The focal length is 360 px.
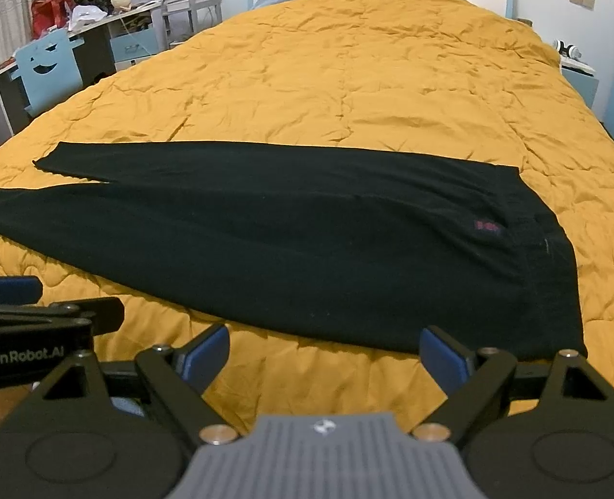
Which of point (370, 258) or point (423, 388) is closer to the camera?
point (423, 388)

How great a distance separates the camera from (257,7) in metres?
1.387

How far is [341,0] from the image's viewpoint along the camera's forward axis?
1323 millimetres

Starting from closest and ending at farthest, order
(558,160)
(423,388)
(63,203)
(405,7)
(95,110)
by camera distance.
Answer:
(423,388)
(63,203)
(558,160)
(95,110)
(405,7)

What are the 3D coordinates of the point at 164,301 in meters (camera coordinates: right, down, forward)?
(-0.129, 0.047, 0.310)

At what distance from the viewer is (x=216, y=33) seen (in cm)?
115.0

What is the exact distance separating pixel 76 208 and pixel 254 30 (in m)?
1.093

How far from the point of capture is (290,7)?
1297 millimetres

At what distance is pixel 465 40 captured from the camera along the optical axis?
3.678ft

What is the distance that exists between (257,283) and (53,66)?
204.2 cm

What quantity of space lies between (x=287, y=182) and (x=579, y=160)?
0.498 m

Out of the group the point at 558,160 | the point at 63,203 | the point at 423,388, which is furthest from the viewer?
the point at 558,160

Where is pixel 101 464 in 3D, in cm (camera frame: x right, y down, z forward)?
(-3.5, 3.6, 4.7)

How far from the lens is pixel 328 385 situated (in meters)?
0.267

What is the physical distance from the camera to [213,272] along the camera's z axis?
0.325 m

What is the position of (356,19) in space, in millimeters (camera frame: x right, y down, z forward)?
(184, -931, 1264)

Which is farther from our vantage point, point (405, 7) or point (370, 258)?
point (405, 7)

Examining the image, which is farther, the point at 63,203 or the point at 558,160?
the point at 558,160

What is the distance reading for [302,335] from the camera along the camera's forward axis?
0.284m

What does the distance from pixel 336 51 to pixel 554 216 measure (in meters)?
0.903

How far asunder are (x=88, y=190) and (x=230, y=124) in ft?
1.006

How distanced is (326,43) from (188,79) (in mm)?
508

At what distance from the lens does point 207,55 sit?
102.2 centimetres
